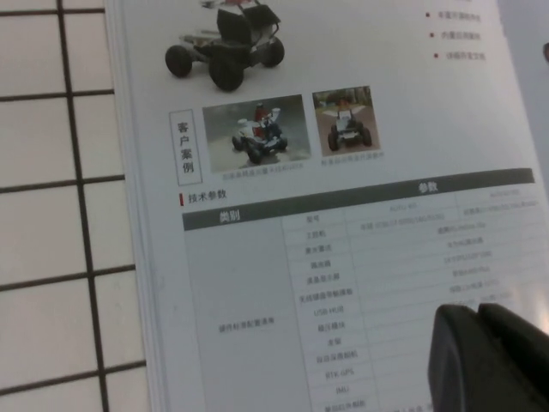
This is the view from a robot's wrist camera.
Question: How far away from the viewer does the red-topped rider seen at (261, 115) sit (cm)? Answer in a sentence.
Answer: The estimated depth of the red-topped rider seen at (261, 115) from the camera is 26.5cm.

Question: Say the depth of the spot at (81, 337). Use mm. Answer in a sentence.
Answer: Relative to the camera, the spot at (81, 337) sits at a depth of 235mm.

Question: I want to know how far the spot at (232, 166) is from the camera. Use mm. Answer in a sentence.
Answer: The spot at (232, 166) is at a depth of 258mm.

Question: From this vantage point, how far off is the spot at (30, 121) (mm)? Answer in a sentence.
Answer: The depth of the spot at (30, 121) is 249mm.

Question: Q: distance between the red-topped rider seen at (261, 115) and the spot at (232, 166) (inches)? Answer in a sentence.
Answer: Between the red-topped rider seen at (261, 115) and the spot at (232, 166), the distance is 1.2in.

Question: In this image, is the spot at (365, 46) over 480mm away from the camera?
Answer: Nope

